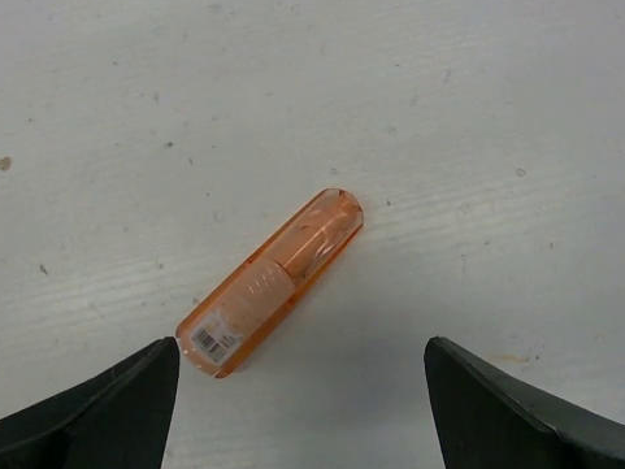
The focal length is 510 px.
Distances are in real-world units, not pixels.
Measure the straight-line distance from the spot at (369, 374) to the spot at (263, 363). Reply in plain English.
Somewhere around 4.2 cm.
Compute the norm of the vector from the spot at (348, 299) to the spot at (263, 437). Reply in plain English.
6.4 cm or so.
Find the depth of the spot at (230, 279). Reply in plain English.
19.0 cm or so.
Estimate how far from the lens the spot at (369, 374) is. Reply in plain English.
About 19.3 cm.
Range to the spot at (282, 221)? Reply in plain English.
20.0 cm, roughly.
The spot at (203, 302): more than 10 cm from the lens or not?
yes
